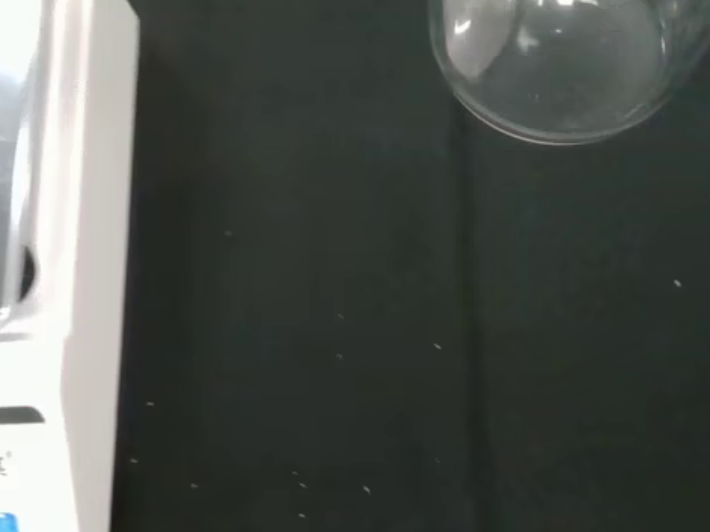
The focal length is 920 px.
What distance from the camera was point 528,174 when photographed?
37.2cm

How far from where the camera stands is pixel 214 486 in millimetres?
343

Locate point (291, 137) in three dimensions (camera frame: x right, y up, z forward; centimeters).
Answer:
(-2.7, 5.4, 38.8)

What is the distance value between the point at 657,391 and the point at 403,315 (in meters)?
0.098

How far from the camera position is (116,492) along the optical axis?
0.346m

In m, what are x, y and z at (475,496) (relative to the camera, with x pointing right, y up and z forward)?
(0.044, -0.084, 0.332)

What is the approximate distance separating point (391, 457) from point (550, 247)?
0.338 ft

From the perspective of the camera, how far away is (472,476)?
0.334 metres

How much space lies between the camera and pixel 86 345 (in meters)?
0.326

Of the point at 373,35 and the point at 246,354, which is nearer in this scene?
the point at 246,354

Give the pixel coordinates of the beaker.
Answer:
(561, 48)

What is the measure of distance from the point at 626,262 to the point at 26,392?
223 mm

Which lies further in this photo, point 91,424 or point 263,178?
point 263,178

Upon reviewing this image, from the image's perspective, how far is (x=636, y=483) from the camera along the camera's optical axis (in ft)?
1.077

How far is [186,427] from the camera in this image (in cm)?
35.2

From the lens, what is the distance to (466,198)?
14.63 inches

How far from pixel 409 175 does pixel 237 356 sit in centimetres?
10.1

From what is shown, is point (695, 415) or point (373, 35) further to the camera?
point (373, 35)
